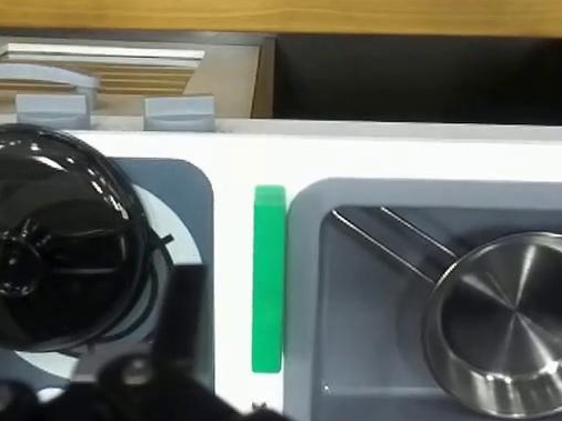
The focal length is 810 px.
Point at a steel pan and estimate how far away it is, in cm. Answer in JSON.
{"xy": [517, 314], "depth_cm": 49.5}
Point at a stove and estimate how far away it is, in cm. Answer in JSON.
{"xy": [190, 187], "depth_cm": 40.1}
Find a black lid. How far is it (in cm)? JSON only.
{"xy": [18, 227], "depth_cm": 39.7}
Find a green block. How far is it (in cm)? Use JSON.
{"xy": [269, 280], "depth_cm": 41.2}
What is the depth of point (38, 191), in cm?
39.2
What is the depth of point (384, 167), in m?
0.40
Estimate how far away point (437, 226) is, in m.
0.47
